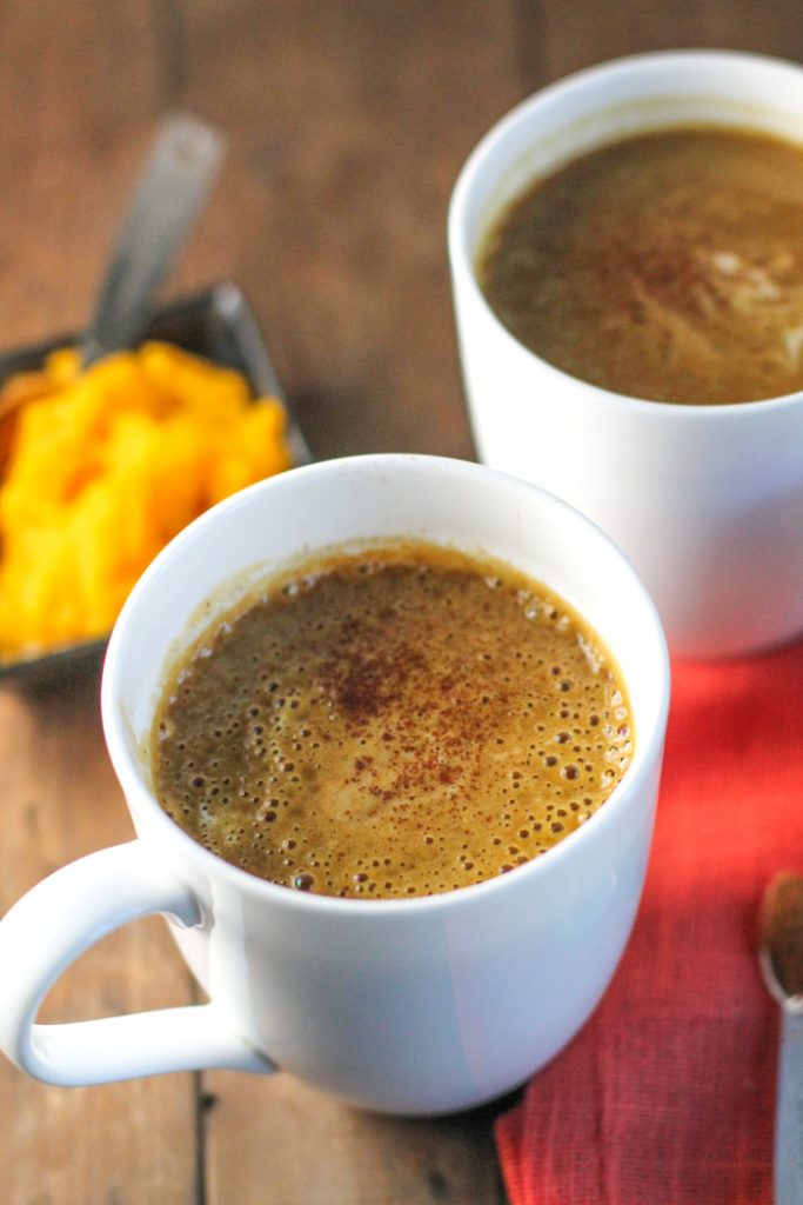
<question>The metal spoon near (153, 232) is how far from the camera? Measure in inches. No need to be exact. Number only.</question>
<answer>21</answer>
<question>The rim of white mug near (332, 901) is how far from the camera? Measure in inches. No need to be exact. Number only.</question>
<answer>13</answer>
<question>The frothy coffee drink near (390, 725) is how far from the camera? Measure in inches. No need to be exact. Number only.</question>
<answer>15</answer>
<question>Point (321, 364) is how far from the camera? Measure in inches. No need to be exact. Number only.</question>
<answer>21</answer>
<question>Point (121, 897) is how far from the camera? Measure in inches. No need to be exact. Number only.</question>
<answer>14</answer>
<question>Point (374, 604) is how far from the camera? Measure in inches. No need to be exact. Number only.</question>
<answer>16</answer>
